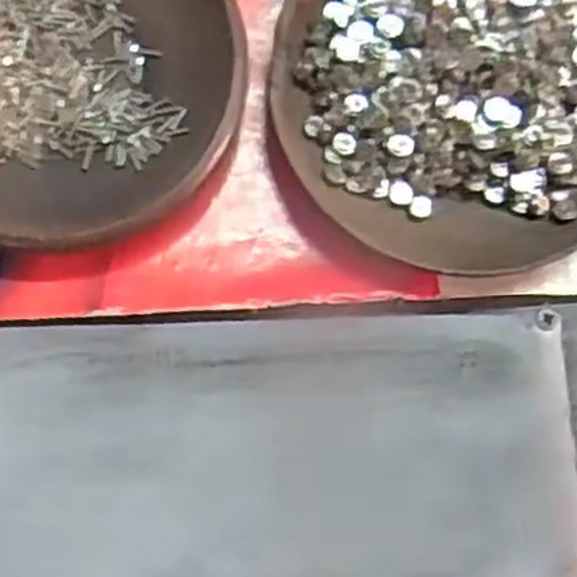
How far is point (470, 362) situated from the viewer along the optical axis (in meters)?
0.269

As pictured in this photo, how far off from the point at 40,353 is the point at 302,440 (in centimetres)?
8.1

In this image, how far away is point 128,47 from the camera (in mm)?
283

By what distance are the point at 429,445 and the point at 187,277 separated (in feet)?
0.290

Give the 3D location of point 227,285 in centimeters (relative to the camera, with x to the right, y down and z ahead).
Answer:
(-1.9, -0.1, 27.3)

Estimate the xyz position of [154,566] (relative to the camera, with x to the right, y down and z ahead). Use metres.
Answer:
(-0.038, 0.080, 0.245)

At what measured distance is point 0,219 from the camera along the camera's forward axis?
0.257 m

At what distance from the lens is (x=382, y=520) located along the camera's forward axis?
0.255 meters

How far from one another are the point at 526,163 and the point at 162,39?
11.8 centimetres

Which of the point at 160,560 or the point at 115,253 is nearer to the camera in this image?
the point at 160,560

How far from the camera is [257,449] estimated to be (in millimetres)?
256

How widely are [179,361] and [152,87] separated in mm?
86

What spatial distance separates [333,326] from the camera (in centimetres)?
27.0

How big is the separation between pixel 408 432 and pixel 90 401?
94 mm

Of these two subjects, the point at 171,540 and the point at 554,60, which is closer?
the point at 171,540

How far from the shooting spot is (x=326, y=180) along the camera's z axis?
10.81 inches

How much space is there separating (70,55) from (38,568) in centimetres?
15.7

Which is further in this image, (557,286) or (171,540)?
(557,286)

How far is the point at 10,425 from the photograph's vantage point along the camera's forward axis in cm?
24.9

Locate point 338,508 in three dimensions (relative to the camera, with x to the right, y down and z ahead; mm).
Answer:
(15, 64, 255)

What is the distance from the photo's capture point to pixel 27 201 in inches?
10.33
